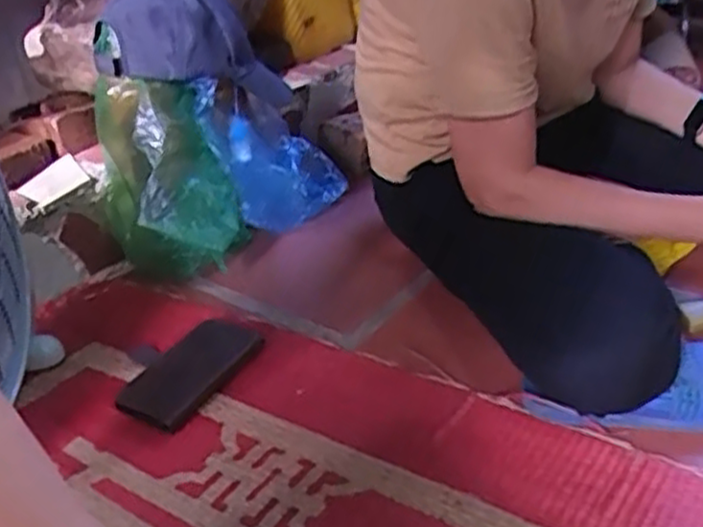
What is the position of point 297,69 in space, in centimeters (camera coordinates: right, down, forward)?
(-8.5, -31.0, 119.5)

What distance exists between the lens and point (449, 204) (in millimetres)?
813

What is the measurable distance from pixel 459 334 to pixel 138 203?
389mm

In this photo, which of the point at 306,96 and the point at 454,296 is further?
the point at 306,96

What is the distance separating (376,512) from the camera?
0.62m

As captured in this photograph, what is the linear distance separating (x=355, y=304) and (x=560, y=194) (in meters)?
0.28

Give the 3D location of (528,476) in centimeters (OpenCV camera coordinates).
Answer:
(15.0, 18.0, 62.5)

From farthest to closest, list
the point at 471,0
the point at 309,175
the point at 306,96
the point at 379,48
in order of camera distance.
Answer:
the point at 306,96, the point at 309,175, the point at 379,48, the point at 471,0

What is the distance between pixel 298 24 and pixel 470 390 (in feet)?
2.34

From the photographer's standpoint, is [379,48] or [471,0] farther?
[379,48]

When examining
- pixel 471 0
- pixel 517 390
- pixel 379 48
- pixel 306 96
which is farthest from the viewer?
pixel 306 96

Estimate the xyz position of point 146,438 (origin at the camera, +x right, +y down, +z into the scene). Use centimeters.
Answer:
(-19.4, 16.6, 71.5)

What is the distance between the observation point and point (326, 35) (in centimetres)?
121.2

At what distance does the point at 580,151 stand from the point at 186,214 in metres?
0.46

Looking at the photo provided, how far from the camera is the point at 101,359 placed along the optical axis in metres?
0.81

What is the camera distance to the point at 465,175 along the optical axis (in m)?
0.76

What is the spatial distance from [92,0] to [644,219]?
74.5 centimetres

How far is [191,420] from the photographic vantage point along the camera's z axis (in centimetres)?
73.5

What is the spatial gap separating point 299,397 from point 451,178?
0.28 metres

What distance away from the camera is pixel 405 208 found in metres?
0.90

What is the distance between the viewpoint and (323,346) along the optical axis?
80.7 centimetres

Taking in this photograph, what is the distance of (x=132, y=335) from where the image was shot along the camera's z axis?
2.781 feet

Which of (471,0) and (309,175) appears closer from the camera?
(471,0)
